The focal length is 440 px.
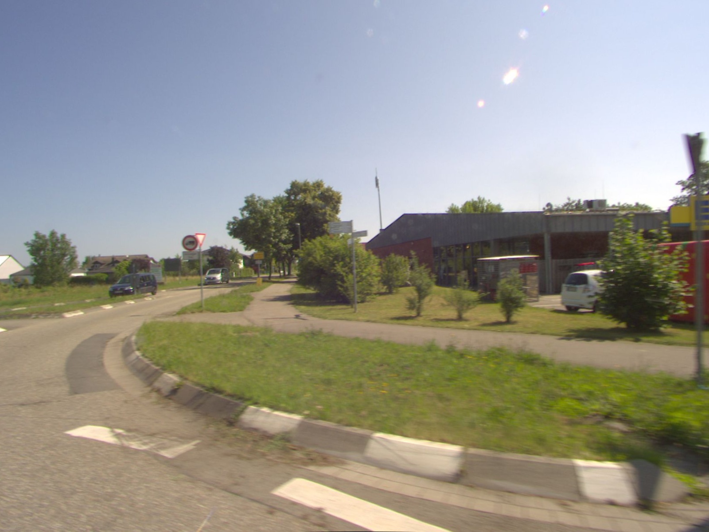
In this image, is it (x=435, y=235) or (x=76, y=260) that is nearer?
(x=435, y=235)

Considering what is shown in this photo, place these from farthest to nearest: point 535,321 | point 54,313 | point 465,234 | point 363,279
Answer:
point 465,234 > point 363,279 > point 54,313 > point 535,321

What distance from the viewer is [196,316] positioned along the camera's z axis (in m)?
15.2

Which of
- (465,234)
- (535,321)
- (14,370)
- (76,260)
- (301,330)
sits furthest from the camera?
(76,260)

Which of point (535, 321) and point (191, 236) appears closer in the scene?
point (535, 321)

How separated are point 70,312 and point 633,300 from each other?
18154 millimetres

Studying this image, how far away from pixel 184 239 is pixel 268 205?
91.6ft

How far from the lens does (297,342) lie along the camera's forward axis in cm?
881

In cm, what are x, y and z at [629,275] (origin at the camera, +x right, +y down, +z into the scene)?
(618, 20, 972)

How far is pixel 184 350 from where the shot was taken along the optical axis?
7369 millimetres

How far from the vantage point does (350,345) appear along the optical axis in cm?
846

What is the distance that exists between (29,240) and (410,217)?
37.7m

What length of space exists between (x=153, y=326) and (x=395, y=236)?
144 feet

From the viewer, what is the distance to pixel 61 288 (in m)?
39.0

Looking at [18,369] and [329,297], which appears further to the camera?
[329,297]

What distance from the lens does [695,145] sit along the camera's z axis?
493cm

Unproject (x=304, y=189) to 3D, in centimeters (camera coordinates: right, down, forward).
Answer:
(-583, -847, 5079)

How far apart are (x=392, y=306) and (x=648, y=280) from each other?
32.1ft

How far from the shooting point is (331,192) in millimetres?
50977

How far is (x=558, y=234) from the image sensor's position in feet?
94.4

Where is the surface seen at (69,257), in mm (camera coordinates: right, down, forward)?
(-28785, -824, 44184)

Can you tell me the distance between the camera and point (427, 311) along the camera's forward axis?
15506mm

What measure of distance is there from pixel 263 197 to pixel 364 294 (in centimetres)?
2645
